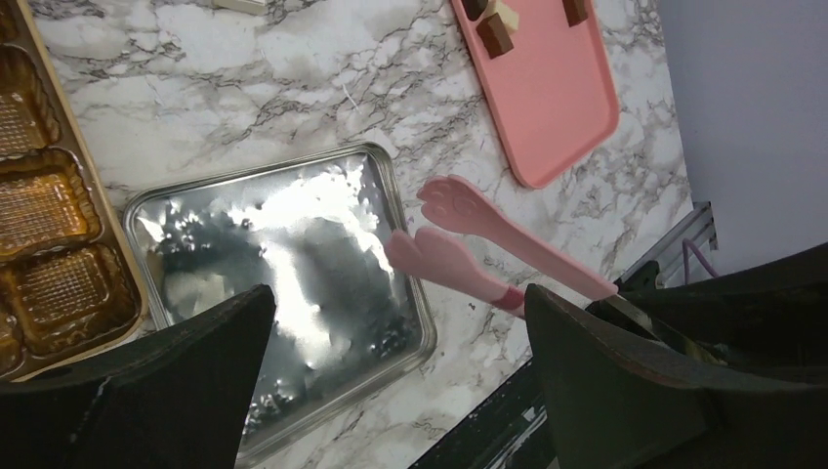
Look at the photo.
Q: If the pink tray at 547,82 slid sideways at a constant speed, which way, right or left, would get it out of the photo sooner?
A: right
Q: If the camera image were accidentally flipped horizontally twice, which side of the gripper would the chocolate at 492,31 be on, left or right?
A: right
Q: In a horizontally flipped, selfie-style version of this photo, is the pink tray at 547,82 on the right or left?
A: left
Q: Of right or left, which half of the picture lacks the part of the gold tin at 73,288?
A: right
